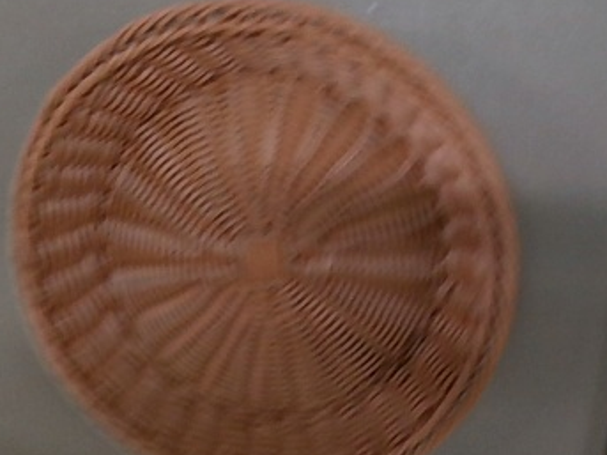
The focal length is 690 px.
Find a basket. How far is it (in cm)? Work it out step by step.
Pixel: (266, 234)
Edge pixels: (15, 249), (514, 249)
Span in the image = 514 - 15 = 499 px
Real span ≈ 28.6 cm
Distance = focal length × real span / span in the image = 690 × 28.6 / 499 = 39.5 cm
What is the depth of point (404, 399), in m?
0.42
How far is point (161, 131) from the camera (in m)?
0.41
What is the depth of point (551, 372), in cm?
43.8
